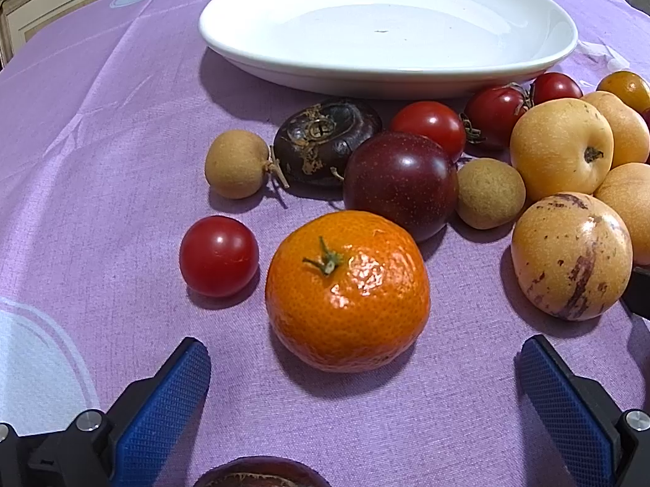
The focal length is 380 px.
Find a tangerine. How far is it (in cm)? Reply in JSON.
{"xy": [626, 86], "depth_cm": 16.6}
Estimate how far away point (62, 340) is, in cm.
11.3
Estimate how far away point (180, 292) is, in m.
0.128
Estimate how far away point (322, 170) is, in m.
0.145
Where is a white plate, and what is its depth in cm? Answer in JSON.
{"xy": [344, 25], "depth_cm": 24.4}
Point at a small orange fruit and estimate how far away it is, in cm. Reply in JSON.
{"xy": [348, 281], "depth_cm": 8.9}
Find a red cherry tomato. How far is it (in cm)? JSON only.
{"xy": [217, 256], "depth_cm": 11.2}
